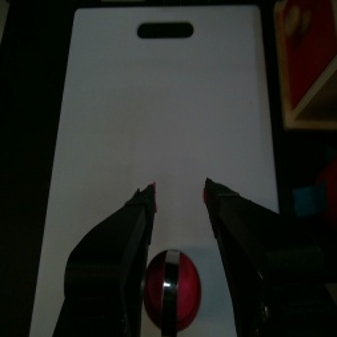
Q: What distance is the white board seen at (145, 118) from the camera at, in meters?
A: Approximately 0.252 m
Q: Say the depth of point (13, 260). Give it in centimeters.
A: Approximately 22.5 cm
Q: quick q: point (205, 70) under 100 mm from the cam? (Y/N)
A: N
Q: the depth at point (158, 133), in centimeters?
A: Approximately 24.7 cm
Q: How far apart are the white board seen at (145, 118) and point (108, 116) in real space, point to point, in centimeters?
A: Approximately 4.7 cm
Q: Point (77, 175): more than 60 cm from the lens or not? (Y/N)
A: N
